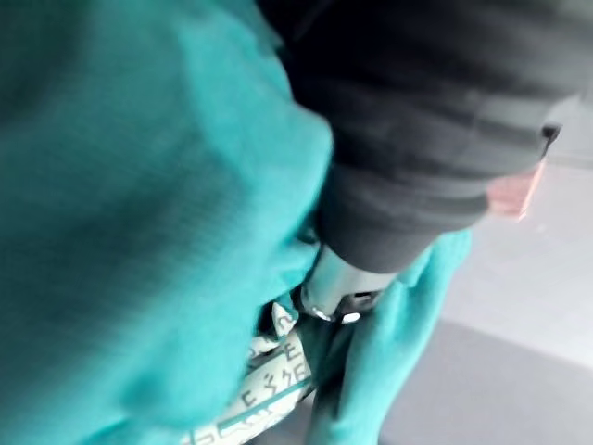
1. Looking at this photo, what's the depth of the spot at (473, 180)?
around 2.3 inches
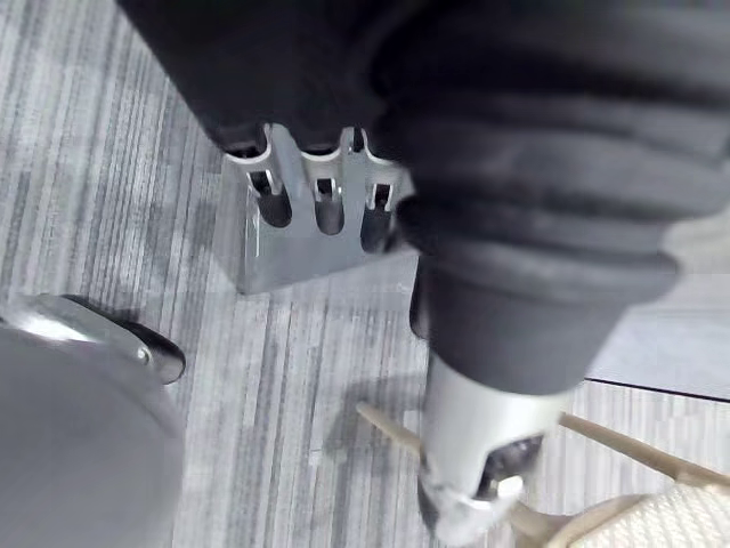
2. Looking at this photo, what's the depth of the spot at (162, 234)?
around 20.6 inches
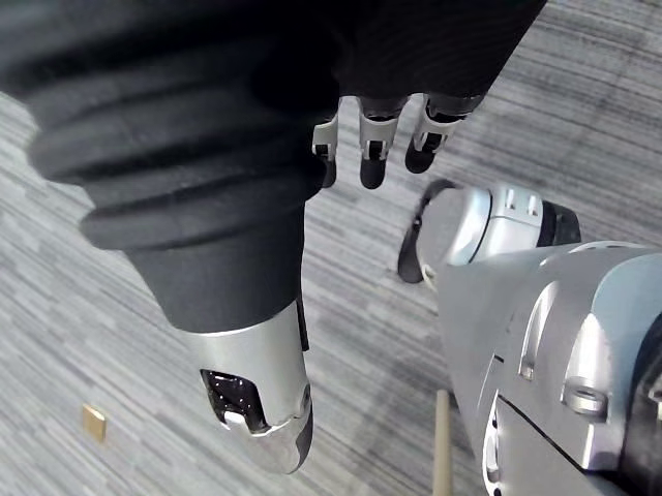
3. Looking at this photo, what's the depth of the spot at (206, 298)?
around 2.4 inches
